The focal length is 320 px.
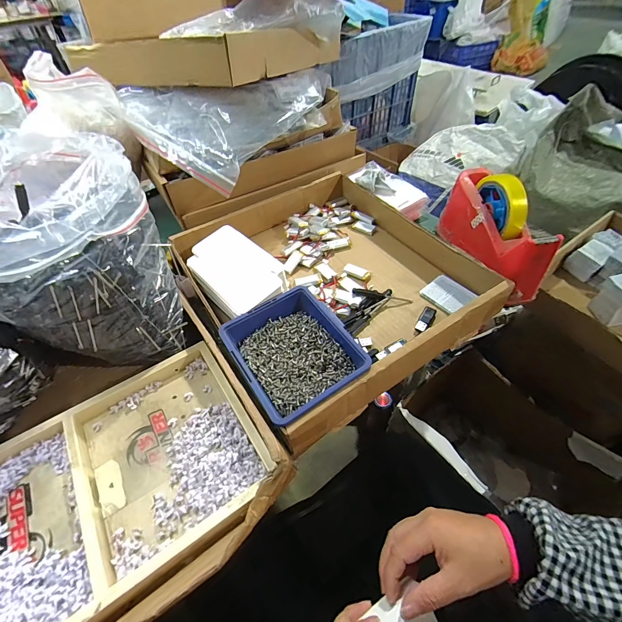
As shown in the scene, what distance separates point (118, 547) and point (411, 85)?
191.3 cm

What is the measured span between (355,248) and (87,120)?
46.2 centimetres

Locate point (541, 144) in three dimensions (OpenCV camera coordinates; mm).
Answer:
(806, -584, 1135)

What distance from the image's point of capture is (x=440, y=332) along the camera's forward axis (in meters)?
0.38

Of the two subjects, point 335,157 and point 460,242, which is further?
point 335,157

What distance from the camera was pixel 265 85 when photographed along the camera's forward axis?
0.55 m

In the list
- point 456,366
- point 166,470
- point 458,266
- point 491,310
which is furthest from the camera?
point 456,366

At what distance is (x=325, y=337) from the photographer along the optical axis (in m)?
0.39

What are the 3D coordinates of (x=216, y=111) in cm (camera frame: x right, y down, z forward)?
(-14.8, -31.3, 50.8)

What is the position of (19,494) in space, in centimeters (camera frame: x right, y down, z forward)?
(-29.0, 18.2, 32.3)

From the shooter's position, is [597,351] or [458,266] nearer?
[458,266]

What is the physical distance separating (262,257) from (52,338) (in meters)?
0.26

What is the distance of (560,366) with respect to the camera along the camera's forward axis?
69.6 cm

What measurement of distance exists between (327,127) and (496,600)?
0.72 meters

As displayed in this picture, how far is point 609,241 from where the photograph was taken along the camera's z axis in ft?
2.23

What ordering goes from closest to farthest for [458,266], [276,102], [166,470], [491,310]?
[166,470]
[491,310]
[458,266]
[276,102]

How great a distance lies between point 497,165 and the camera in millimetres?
1125

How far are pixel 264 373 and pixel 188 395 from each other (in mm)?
99

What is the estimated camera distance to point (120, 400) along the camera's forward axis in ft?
1.25

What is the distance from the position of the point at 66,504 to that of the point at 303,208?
1.762 ft

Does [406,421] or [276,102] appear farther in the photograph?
[406,421]

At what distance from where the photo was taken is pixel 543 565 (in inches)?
10.40

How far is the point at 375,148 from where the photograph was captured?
1661 mm
